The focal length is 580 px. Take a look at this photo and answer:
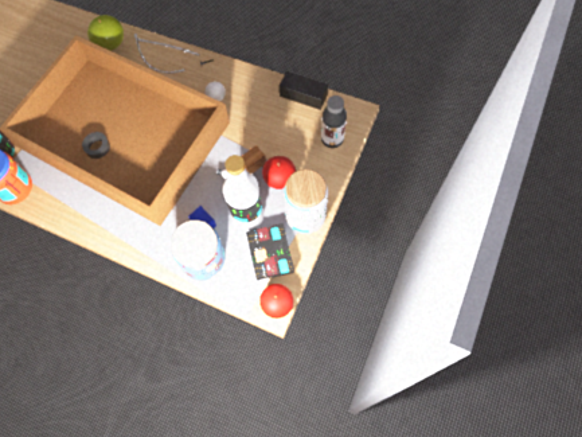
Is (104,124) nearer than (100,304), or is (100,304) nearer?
(104,124)

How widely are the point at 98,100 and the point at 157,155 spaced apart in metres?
0.199

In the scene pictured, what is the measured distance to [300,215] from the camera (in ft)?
3.279

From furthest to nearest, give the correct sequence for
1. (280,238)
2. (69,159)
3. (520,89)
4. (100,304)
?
(100,304), (69,159), (280,238), (520,89)

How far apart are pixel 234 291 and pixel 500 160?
562 mm

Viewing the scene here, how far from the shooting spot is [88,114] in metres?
1.187

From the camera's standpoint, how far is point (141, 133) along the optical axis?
45.97 inches

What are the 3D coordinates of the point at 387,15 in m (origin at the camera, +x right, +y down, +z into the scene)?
(0.380, -0.806, 2.270)

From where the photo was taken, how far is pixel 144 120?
117.9 cm

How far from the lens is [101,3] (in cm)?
233.6

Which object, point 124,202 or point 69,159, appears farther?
point 69,159

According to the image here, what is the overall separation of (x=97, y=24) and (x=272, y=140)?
46.2cm

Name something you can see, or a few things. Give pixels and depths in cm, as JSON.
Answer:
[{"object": "box", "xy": [303, 90], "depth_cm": 115.1}, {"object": "jar", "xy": [305, 201], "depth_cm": 96.4}]

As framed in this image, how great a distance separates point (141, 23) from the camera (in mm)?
2292

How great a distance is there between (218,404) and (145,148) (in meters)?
0.942

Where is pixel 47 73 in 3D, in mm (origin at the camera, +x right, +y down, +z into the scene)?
(-509, -302, 1141)

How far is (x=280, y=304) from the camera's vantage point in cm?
99.1

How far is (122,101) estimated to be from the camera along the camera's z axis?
3.925 ft
